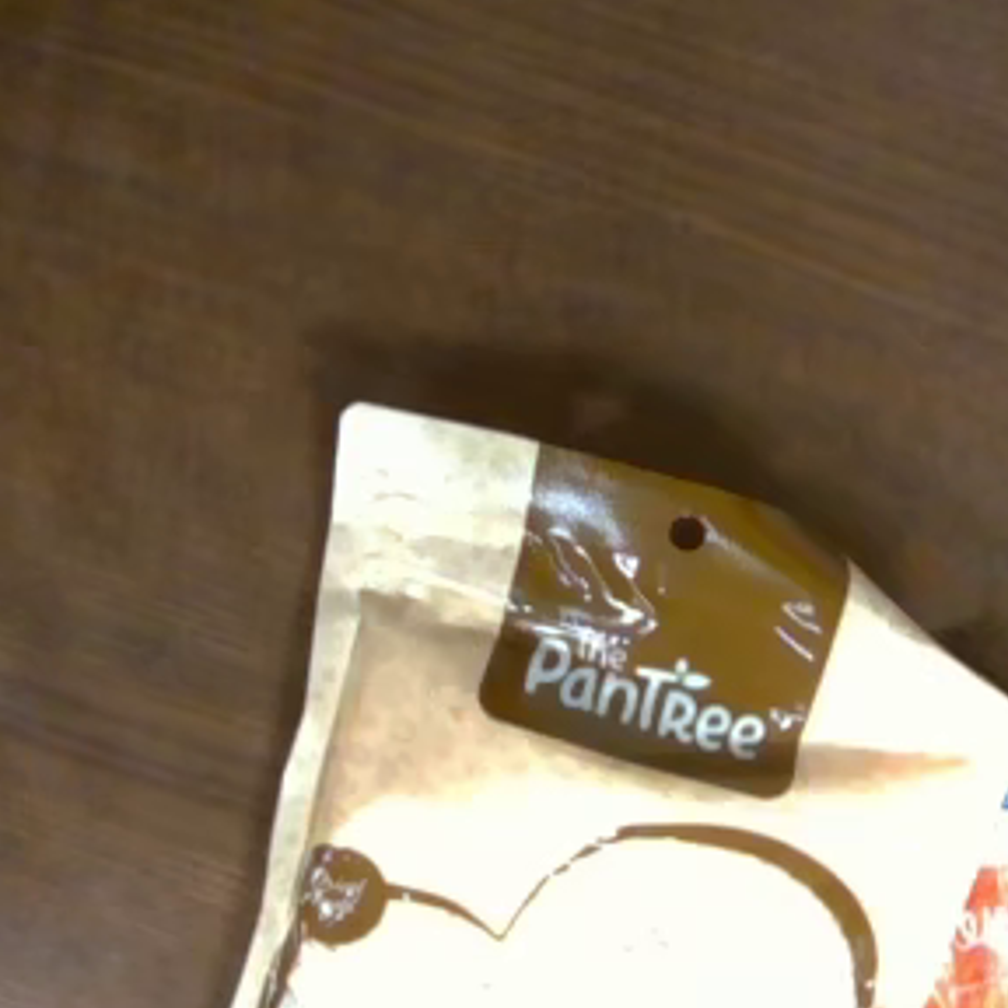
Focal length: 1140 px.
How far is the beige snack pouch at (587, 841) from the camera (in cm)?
25.1
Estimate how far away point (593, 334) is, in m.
0.273
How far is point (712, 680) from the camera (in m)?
0.245
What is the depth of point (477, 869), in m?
0.254
